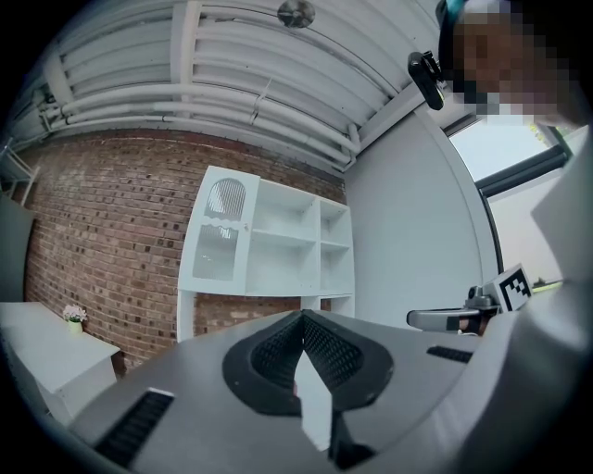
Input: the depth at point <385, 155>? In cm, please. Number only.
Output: 110.3
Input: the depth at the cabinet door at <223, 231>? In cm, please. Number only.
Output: 62.1
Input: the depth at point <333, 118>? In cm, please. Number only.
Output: 120.8
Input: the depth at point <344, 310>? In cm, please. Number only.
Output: 90.2
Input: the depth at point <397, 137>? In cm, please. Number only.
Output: 98.0
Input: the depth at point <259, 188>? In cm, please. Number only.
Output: 84.6
